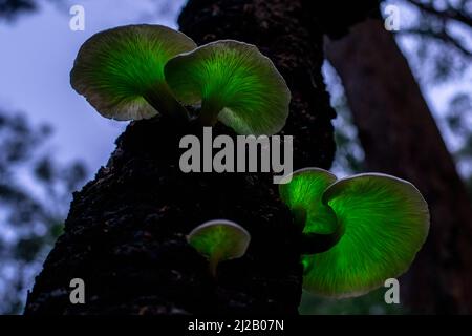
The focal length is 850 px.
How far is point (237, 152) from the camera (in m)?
0.743
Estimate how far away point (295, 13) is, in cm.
99.1
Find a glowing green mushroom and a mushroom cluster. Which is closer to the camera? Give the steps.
Glowing green mushroom: pixel (363, 231), depth ≈ 78.6 cm
Mushroom cluster: pixel (179, 79), depth ≈ 70.9 cm
Comparison: 70.9 < 78.6
Answer: mushroom cluster
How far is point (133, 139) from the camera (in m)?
0.730
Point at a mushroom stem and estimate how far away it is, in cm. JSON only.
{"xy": [166, 103], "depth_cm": 71.3}
